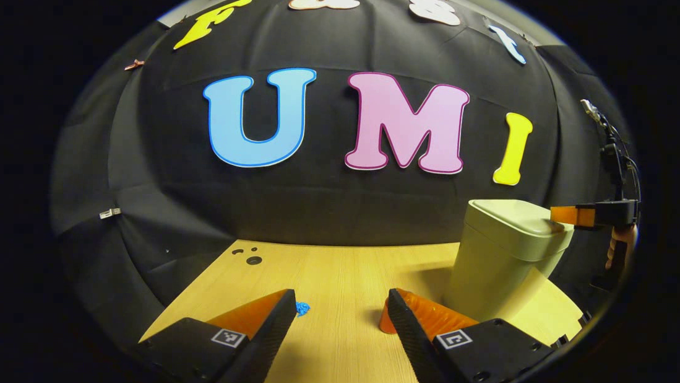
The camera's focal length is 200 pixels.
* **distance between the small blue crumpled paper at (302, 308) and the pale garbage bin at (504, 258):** 42.0 centimeters
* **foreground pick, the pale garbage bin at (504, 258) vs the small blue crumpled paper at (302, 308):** the pale garbage bin
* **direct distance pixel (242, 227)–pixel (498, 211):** 72.2 centimeters
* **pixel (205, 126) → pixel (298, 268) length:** 57.1 centimeters
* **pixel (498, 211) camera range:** 25.3 centimeters
